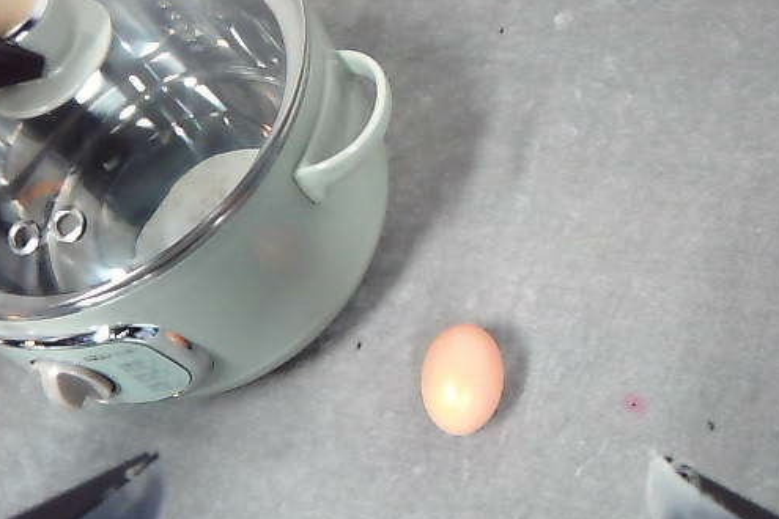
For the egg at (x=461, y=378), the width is 4.3cm.
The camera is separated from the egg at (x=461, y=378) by 35.3cm.
